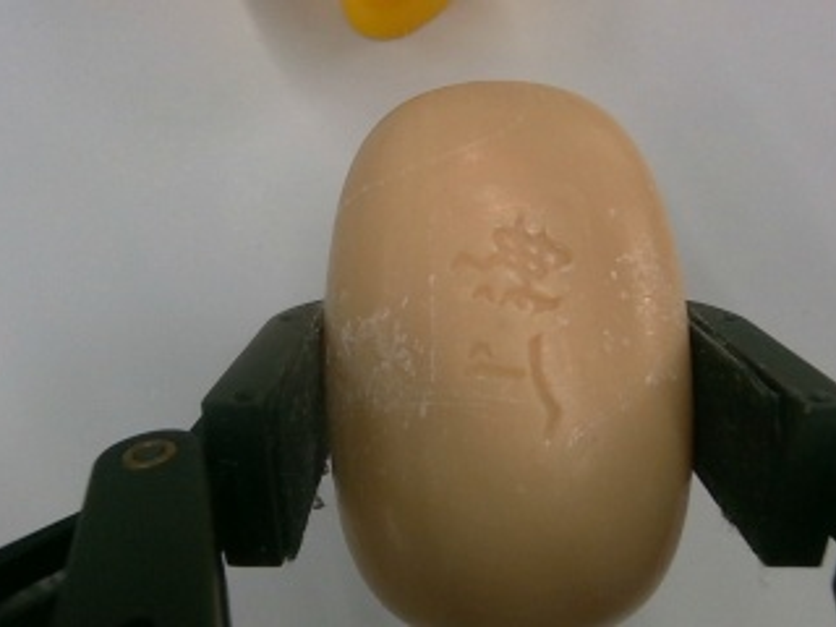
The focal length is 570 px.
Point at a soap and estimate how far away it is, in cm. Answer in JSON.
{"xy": [505, 320], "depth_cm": 7.8}
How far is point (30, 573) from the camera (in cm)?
6.1
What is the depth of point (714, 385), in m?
0.08
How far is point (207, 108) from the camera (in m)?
0.17
